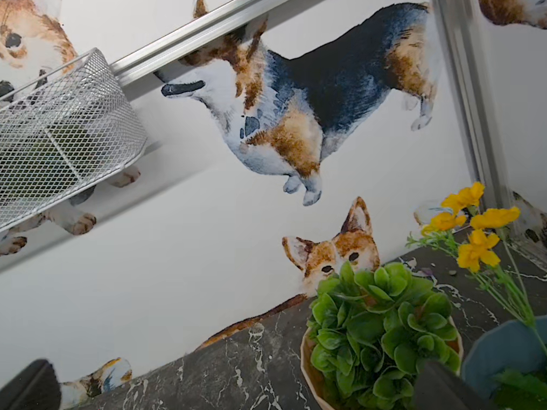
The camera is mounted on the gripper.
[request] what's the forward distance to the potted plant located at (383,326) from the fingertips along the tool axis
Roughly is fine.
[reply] 0.15 m
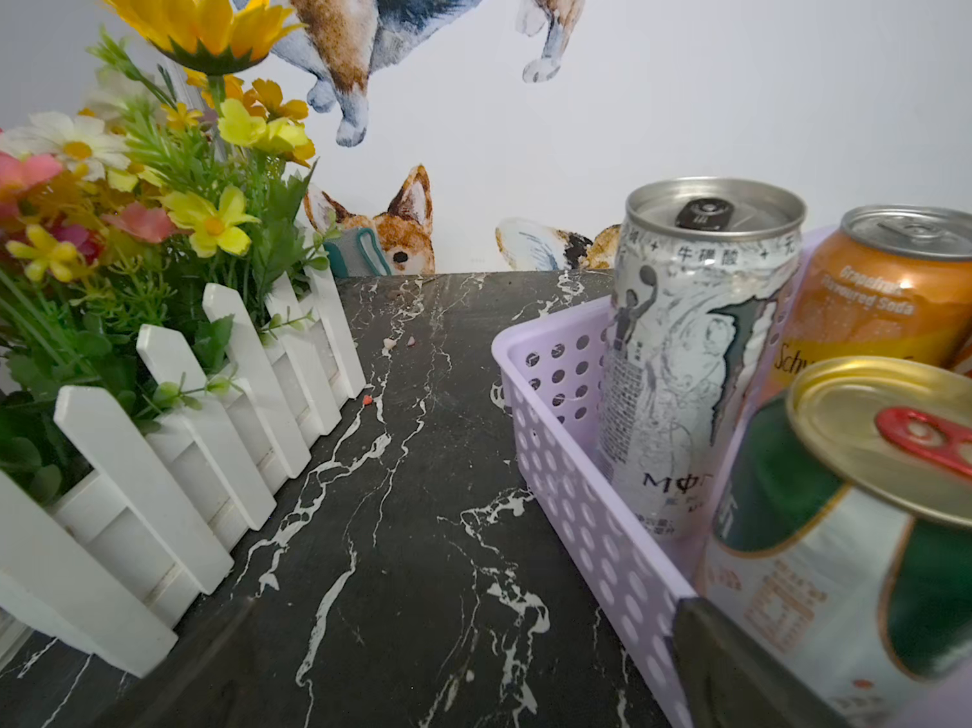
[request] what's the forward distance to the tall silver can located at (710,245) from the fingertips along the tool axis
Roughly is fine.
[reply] 0.07 m
